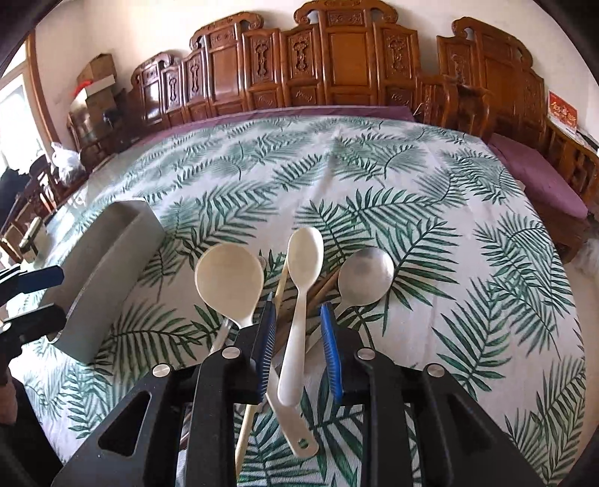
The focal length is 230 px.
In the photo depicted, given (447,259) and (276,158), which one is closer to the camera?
(447,259)

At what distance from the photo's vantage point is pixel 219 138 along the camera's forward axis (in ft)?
1.58

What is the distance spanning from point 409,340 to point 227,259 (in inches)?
6.01

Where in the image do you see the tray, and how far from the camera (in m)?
(112,270), 0.180 m

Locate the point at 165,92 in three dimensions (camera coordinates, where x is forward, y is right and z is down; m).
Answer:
(1.125, -0.935, -1.130)

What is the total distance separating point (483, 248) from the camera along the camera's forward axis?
0.603 ft

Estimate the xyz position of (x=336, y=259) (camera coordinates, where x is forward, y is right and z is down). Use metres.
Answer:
(0.202, 0.034, 0.005)

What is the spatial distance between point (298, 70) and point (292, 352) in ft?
4.07

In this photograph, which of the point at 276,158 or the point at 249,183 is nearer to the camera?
the point at 249,183

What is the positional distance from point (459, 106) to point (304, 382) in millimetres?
674

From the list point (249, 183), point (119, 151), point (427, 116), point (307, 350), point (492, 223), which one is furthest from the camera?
point (119, 151)

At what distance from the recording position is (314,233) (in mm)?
205

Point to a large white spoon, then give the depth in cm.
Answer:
(228,277), 17.3 cm

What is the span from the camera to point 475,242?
0.625 ft

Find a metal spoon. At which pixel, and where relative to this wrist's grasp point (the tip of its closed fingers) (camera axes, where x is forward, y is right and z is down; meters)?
[365,277], offset (0.043, 0.051, -0.017)

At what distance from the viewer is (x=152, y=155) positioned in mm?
534

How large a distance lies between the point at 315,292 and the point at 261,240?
0.08 metres

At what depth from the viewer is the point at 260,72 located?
3.088ft

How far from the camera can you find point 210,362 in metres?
0.07

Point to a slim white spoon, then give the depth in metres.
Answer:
(305, 251), 0.196 metres

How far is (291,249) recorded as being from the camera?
0.651 ft
